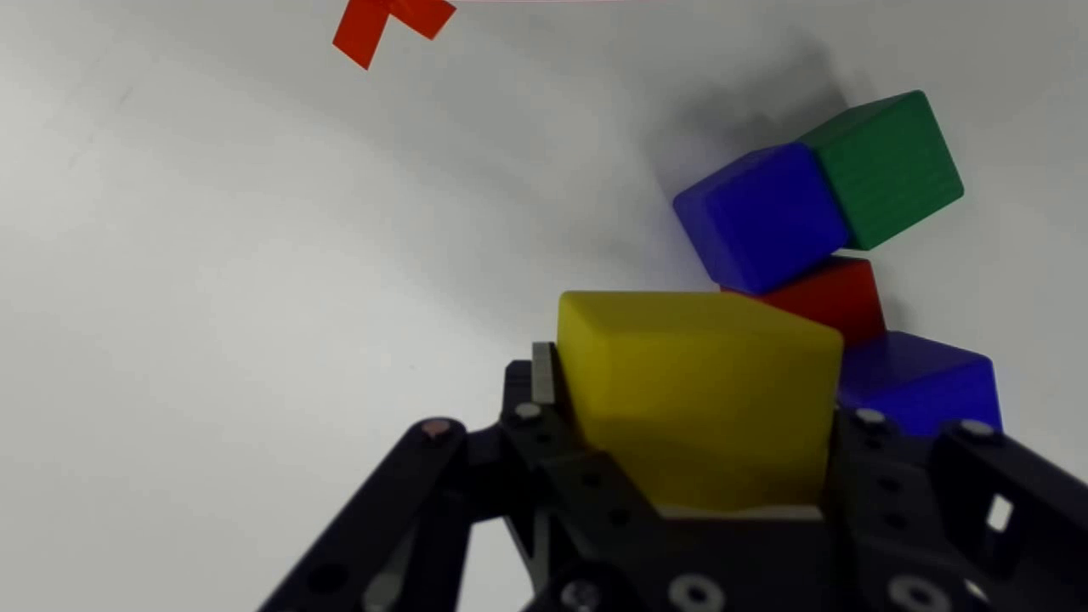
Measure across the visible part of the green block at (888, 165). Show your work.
Real span ≈ 5.1 cm
Edge pixels: (833, 191), (943, 140)
Span in the image = √((943 - 833)² + (191 - 140)²) = 121 px
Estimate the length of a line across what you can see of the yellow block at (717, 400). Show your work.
Real span ≈ 5.4 cm
Edge pixels: (570, 392), (833, 408)
Span in the image = √((833 - 570)² + (408 - 392)²) = 263 px
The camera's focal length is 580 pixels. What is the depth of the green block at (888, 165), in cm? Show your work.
Distance = focal length × real span / span in the image = 580 × 5.1 / 121 = 24.4 cm
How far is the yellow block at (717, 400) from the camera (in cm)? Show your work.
Distance = focal length × real span / span in the image = 580 × 5.4 / 263 = 11.9 cm
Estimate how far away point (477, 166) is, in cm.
27.8
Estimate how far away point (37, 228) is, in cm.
26.8
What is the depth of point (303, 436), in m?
0.29
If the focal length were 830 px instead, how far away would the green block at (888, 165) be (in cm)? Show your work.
Distance = focal length × real span / span in the image = 830 × 5.1 / 121 = 35.0 cm
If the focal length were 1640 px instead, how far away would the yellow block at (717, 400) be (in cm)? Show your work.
Distance = focal length × real span / span in the image = 1640 × 5.4 / 263 = 33.7 cm
